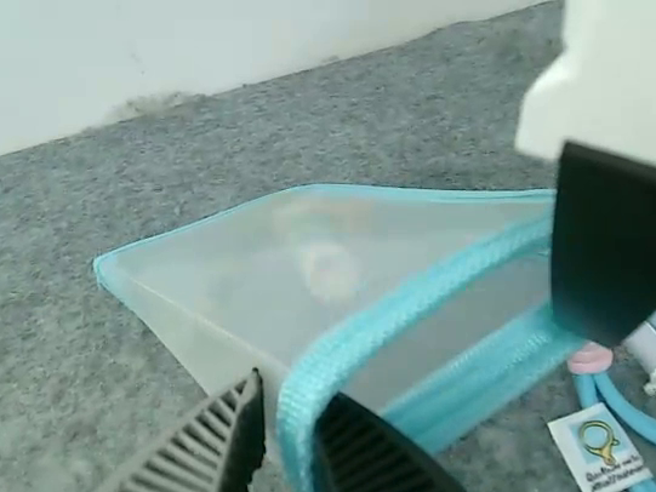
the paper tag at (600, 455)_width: 2 centimeters
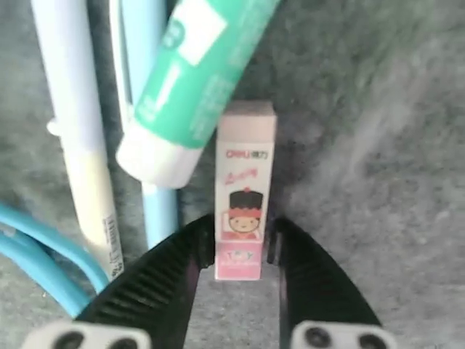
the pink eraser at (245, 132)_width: 2 centimeters
